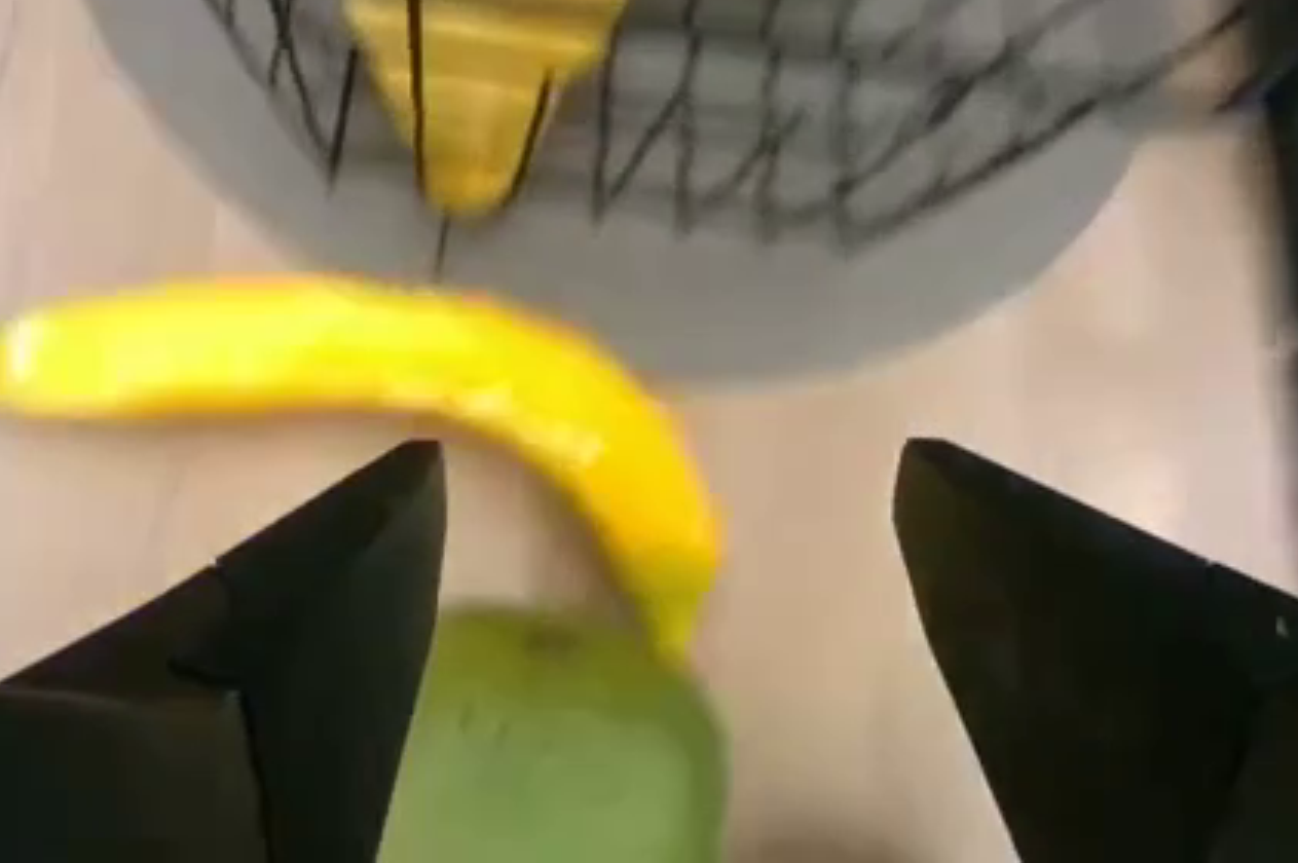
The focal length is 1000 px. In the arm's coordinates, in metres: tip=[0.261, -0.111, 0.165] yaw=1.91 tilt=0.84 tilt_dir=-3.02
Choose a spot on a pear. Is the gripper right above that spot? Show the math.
Pear: at (547, 741)
Going straight down, the gripper lands at: (493, 640)
Error right in the picture ≈ 0.010 m
Error up in the picture ≈ -0.019 m
Picture right, in the arm's axes = (cos(yaw), sin(yaw)) = (cos(1.91), sin(1.91)) = (-0.333, 0.943)
Picture up, in the arm's axes = (-sin(yaw), cos(yaw)) = (-0.943, -0.333)
Move = error right × picture right + error up × picture up = 0.010 × (-0.333, 0.943) + (-0.019) × (-0.943, -0.333) = (0.015, 0.016) m
Goal = tip + move = (0.261, -0.111) + (0.015, 0.016) = (0.276, -0.095) m
Length of the move = √(0.015² + 0.016²) = 0.022 m
Lined up (within 0.02 m)? 0.022 ≥ 0.02, so no
